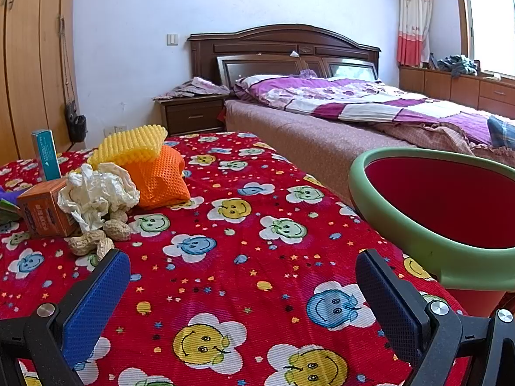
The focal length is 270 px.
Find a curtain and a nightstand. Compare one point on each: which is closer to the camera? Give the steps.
Curtain: pixel (416, 10), depth ≈ 240.8 cm
Nightstand: pixel (191, 113), depth ≈ 174.7 cm
Comparison: 174.7 < 240.8
Answer: nightstand
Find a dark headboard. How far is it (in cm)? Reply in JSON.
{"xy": [282, 49], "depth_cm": 218.1}
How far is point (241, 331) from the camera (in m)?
0.122
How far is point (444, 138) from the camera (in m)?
0.639
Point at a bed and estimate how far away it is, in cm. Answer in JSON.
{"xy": [361, 111], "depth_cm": 102.6}
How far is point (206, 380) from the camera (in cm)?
9.5
